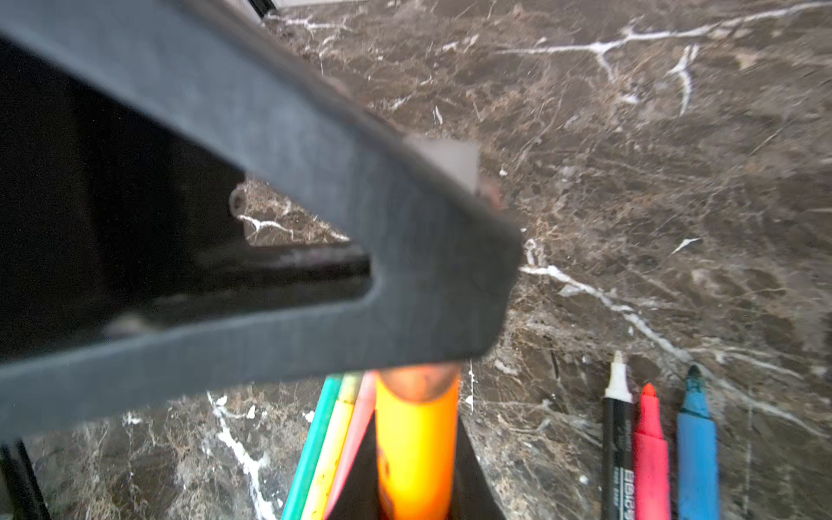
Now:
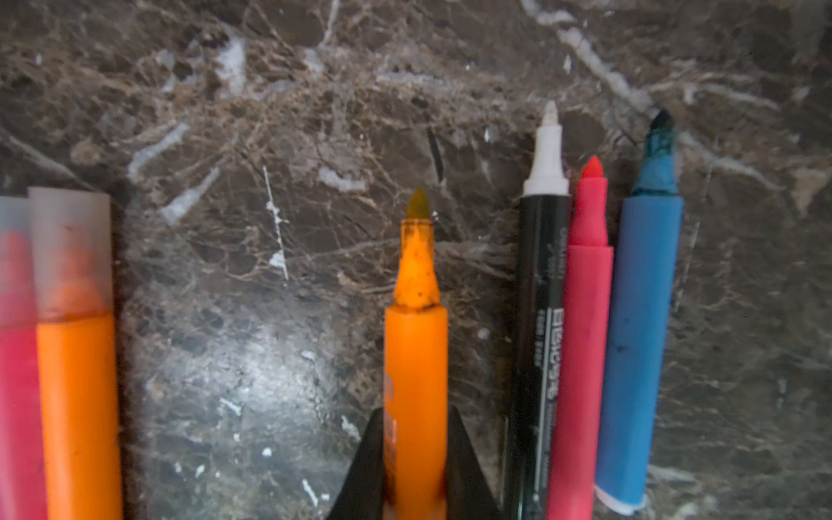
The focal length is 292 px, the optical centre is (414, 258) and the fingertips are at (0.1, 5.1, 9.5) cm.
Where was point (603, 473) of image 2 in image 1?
out of view
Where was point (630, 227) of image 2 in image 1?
[680, 432]
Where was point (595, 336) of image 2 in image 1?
[658, 498]
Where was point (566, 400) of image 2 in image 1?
out of view
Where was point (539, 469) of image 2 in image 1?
out of view
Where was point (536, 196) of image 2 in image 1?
[611, 399]
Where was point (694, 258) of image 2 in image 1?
[752, 472]
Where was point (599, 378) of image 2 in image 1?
out of view
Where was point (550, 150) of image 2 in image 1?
[618, 375]
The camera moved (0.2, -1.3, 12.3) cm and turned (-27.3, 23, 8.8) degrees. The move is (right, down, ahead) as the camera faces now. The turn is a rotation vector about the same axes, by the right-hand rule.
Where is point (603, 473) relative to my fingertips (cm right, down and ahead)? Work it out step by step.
Same point in image 1: out of view, so can't triangulate
Estimated depth ≈ 9.7 cm
Right of the camera ≈ 6.3 cm
Down from the camera ≈ 6.7 cm
From the fingertips = (right, down, depth) - fingertips = (6.3, 6.7, 9.7) - (0.1, 5.1, 9.5) = (6.2, 1.6, 0.2) cm
Would the fingertips close on that exact spot? no
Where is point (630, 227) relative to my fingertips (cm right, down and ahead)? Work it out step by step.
Same point in image 1: (680, 432)
Lens distortion: small
With the camera's turn undone = (680, 432) rotated by (27.3, -23, -8.8) degrees = (508, 236)
Disparity in x = 508 - 630 = -122 px
Pixels from centre = 508 - 414 = 94 px
Depth = (focal length × move right - pixels from centre × move ahead) / disparity = (292 × 0.2 - 94 × 12.3) / (-122) = (58.4 - 1156.2) / (-122) = -1097.8 / (-122) = 9.0 cm
Right of the camera = (x - centre x) × depth / focal length = (630 - 414) × 9.0 / 292 = 6.7 cm
Down from the camera = (y - centre y) × depth / focal length = (227 - 258) × 9.0 / 292 = -1.0 cm
From the fingertips = (right, down, depth) - fingertips = (6.7, -1.0, 9.0) - (0.1, 5.1, 9.5) = (6.6, -6.1, -0.5) cm
Would the fingertips close on that exact spot? no
